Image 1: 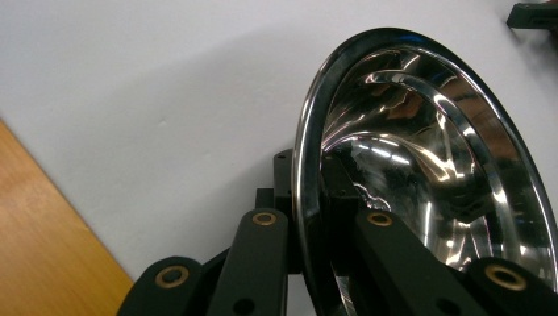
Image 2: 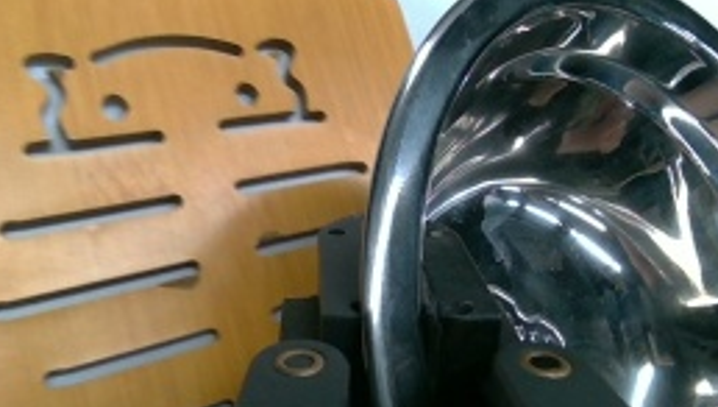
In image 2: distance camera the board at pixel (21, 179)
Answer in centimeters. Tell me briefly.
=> About 12.0cm.
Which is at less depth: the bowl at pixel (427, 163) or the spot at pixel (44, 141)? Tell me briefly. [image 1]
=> It's the spot at pixel (44, 141).
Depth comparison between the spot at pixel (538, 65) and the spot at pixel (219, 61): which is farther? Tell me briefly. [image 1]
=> Looks like the spot at pixel (538, 65).
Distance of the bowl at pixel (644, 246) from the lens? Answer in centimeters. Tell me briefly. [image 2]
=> Approximately 17.2cm.
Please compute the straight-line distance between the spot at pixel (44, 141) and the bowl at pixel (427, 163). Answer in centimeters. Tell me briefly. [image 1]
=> Roughly 19.1cm.
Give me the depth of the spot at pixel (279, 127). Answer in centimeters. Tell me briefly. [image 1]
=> I'd say 16.0cm.
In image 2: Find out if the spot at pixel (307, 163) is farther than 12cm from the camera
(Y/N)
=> Y
